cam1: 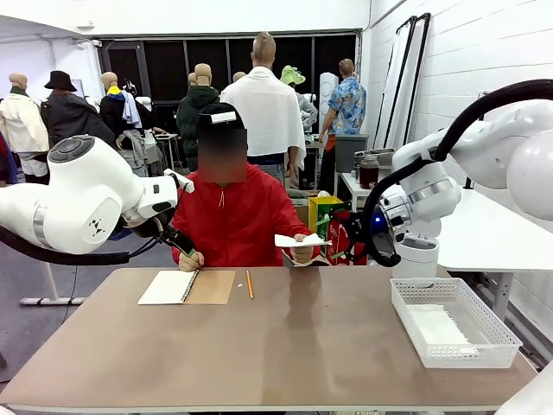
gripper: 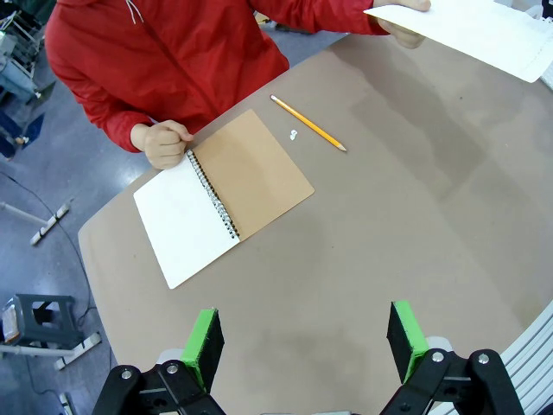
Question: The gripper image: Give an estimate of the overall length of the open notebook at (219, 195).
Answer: approx. 11.0 inches

